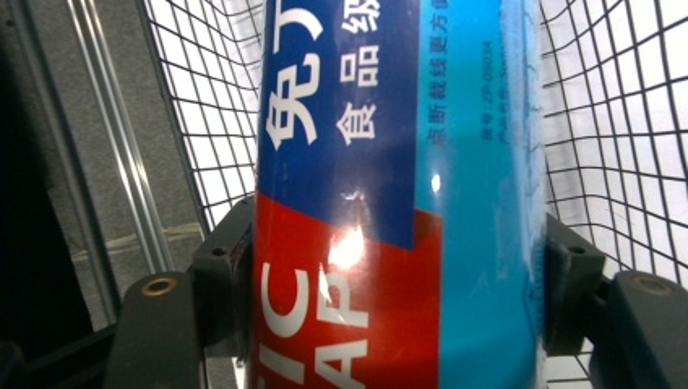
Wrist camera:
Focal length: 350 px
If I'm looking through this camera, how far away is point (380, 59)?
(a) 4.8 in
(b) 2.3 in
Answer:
b
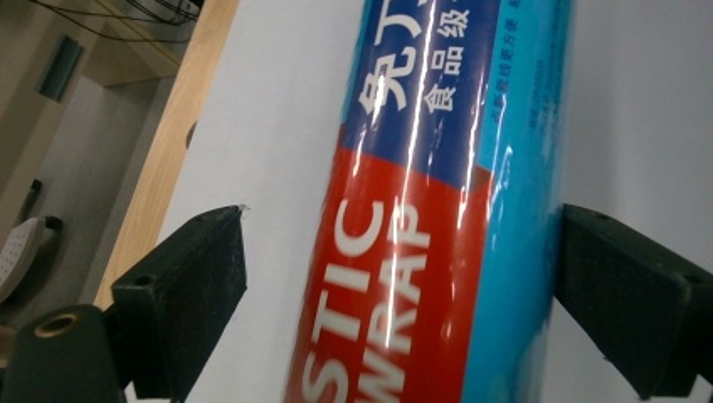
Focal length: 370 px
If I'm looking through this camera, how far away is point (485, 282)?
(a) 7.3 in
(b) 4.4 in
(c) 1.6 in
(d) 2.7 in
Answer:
d
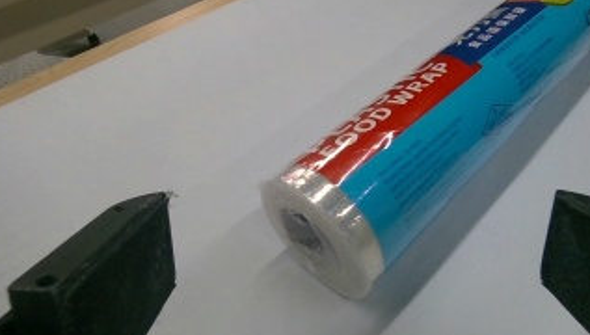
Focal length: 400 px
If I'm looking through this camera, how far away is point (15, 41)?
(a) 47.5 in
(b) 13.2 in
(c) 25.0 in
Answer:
a
